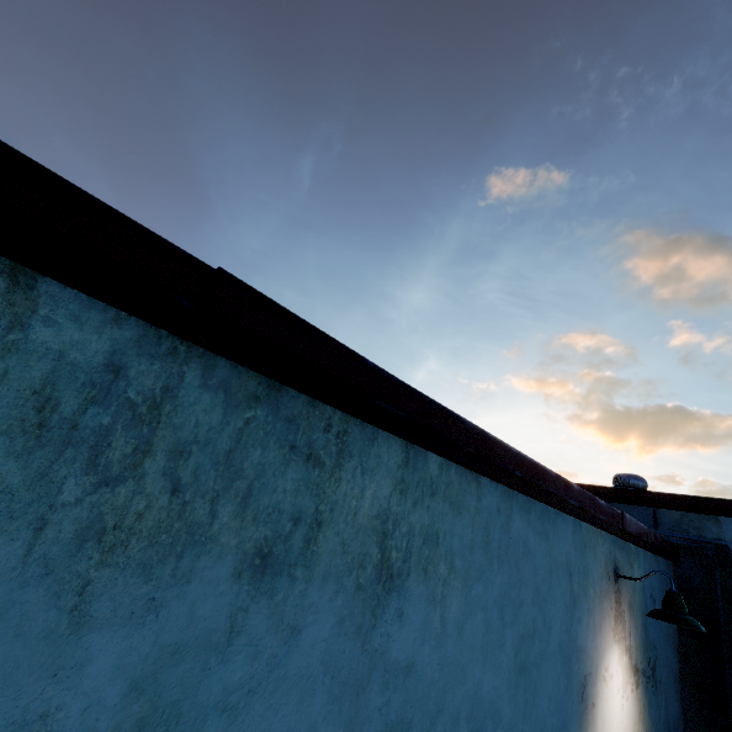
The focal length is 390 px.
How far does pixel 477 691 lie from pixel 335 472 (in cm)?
175

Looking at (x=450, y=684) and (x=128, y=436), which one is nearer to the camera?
(x=128, y=436)

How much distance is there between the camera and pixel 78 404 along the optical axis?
117 cm

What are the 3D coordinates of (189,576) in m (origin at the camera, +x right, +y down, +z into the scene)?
(-0.59, 0.70, 1.34)

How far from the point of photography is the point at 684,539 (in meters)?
6.33

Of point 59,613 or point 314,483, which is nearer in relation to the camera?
point 59,613

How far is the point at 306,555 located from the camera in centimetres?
166

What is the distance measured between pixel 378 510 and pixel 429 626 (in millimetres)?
751

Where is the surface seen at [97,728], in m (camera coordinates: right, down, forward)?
(-0.75, 1.02, 1.14)

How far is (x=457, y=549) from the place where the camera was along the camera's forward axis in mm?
2395

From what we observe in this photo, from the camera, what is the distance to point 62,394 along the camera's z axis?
115cm

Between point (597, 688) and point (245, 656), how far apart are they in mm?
3839

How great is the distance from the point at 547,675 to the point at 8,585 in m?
3.50

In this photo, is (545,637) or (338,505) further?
(545,637)

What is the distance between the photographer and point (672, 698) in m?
5.38

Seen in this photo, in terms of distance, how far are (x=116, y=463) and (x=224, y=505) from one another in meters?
0.40

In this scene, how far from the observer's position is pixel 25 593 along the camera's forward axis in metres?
1.06

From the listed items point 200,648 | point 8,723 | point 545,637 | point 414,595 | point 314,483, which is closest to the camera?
point 8,723

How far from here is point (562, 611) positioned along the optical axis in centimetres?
331

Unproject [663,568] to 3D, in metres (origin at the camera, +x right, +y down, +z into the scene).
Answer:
(4.37, 2.99, 5.85)

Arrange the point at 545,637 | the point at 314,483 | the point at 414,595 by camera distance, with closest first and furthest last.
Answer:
the point at 314,483, the point at 414,595, the point at 545,637

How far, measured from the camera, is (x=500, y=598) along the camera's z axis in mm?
2672

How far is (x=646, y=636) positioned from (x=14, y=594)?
6.38 metres
